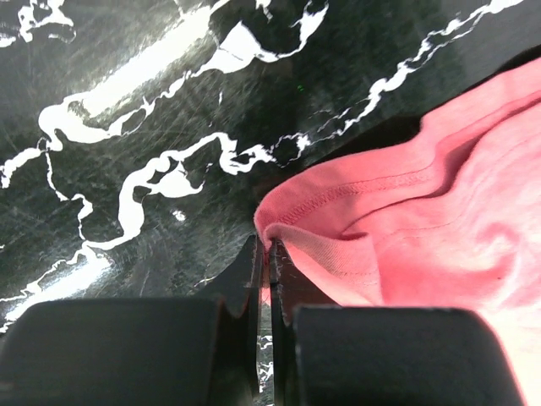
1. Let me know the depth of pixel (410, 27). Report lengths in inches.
That's 4.9 in.
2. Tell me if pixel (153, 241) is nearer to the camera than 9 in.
Yes
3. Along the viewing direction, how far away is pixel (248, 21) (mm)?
Looks like 121 mm.
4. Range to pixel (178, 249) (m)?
Close to 0.164 m.
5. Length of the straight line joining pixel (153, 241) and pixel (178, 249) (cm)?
Around 1.3 cm, point to point.
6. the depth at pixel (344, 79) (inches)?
The camera is 5.2 in from pixel (344, 79).
